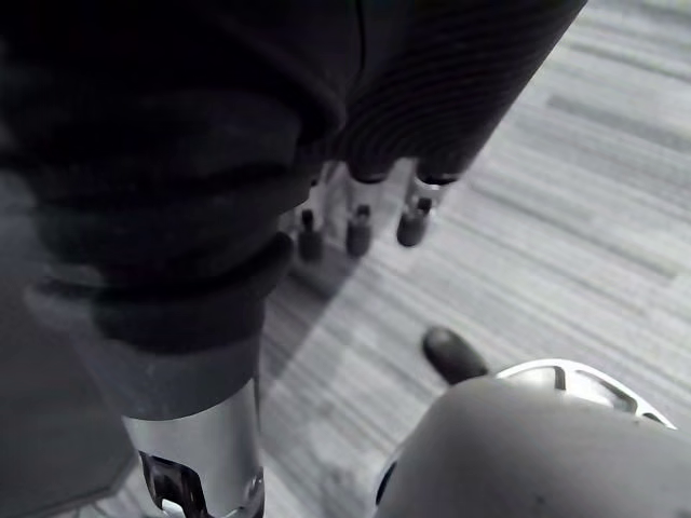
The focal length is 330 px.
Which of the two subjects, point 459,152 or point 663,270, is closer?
point 459,152

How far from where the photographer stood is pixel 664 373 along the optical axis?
459 millimetres

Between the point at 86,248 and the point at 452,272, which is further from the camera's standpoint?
the point at 452,272

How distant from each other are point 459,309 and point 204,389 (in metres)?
0.551

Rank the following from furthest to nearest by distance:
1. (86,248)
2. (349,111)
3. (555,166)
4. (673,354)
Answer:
(555,166), (673,354), (349,111), (86,248)

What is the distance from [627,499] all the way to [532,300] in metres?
0.462

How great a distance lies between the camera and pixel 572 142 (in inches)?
22.16

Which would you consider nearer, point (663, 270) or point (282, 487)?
point (663, 270)

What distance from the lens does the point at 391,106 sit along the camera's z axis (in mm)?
74

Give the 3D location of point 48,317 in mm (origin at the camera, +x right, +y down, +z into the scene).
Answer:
(-47, 8, 52)

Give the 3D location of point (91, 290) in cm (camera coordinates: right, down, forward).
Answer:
(-3.9, 0.3, 5.2)

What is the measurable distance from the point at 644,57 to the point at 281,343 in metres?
0.838

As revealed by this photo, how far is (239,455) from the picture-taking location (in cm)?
8.4

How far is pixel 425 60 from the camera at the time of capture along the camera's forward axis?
0.064 meters

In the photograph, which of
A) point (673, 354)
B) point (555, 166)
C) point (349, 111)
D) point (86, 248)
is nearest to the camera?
point (86, 248)

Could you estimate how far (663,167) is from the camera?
512 millimetres

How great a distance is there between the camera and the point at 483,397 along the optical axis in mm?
129

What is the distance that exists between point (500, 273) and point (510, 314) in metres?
0.070

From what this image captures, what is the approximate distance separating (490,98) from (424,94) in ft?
0.051

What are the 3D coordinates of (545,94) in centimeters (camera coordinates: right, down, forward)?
(38.3, -32.4, 59.5)

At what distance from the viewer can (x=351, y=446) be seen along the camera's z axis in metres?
0.573

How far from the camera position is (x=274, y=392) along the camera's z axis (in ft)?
2.097

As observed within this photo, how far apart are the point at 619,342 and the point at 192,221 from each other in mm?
633
